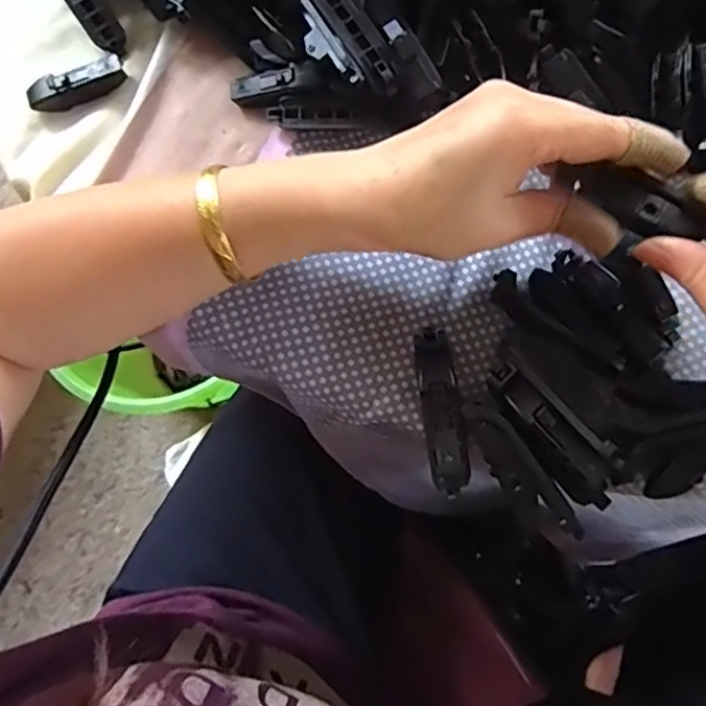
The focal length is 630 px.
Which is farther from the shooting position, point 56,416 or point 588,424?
point 56,416

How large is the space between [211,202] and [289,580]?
36.9cm

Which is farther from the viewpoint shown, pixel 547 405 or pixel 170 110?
pixel 170 110

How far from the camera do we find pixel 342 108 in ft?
1.062

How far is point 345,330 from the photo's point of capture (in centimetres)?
30.9

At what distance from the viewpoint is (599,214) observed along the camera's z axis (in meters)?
0.239

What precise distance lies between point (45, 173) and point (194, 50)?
0.346 feet

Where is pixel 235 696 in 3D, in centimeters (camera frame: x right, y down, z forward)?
(-5.1, 15.5, 32.3)

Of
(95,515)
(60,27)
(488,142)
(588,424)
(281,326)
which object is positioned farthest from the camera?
(95,515)

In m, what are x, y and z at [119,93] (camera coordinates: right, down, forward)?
(-0.128, -0.146, 0.349)

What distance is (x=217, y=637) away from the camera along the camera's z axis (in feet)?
1.381

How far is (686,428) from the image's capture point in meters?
0.267

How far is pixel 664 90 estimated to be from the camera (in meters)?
0.280

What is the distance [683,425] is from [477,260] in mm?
120

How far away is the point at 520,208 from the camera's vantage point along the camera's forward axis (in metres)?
0.238

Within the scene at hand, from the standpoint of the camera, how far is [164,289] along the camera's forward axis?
294 millimetres

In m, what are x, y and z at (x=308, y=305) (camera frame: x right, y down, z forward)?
(-0.020, -0.025, 0.313)

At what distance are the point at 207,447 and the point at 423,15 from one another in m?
0.417

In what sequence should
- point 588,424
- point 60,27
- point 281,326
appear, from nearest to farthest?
point 588,424
point 281,326
point 60,27

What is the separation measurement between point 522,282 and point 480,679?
415 mm

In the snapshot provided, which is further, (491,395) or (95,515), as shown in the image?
(95,515)

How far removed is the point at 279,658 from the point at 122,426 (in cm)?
82.4

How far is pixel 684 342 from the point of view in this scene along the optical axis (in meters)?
0.291
